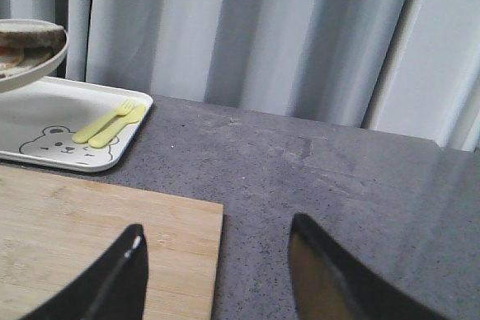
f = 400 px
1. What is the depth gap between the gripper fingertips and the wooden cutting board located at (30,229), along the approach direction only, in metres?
around 0.218 m
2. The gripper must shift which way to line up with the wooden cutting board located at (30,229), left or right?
left
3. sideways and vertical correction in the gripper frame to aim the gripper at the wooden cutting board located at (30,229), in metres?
left: 0.170 m and down: 0.136 m
